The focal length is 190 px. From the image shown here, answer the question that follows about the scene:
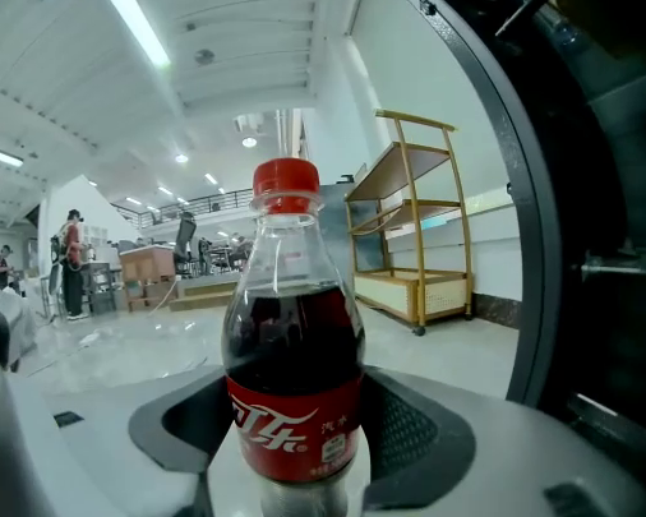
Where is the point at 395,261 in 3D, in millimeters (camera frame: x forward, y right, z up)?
(1310, 497, -15)

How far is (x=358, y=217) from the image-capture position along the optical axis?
4.395ft

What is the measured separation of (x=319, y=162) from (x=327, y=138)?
618mm

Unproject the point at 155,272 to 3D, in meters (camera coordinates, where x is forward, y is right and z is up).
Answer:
(1.790, -1.981, -0.148)

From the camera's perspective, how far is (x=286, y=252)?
0.249 feet

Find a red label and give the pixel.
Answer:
(289,430)

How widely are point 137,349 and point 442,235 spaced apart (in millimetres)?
1563

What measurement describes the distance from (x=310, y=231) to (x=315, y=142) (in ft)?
11.05

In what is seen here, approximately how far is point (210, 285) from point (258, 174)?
2287 mm

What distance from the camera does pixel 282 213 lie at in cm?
7.7

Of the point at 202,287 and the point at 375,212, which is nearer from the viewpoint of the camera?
the point at 375,212

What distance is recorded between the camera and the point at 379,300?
923mm

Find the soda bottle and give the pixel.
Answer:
(292, 323)

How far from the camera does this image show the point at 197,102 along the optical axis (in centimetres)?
214.2

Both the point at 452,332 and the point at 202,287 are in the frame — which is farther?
the point at 202,287

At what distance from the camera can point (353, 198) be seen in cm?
125.7

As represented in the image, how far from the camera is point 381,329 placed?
2.471 feet

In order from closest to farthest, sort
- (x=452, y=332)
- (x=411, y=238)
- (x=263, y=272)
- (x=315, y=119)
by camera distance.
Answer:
1. (x=263, y=272)
2. (x=452, y=332)
3. (x=411, y=238)
4. (x=315, y=119)

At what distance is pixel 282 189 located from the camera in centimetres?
7.5
